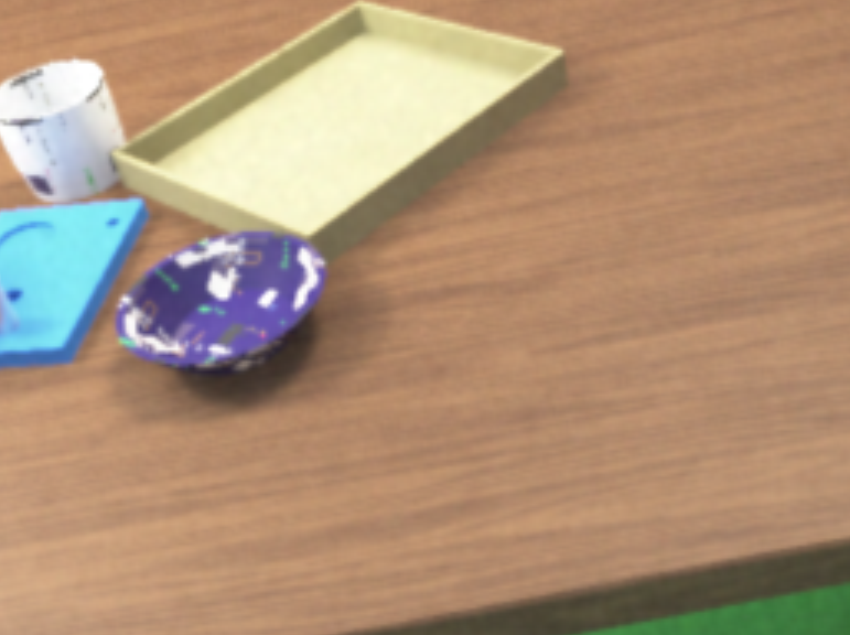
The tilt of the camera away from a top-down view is 53°.
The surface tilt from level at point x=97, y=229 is 1°.
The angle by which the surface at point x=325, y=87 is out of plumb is 90°.
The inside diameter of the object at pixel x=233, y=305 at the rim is 11 centimeters.
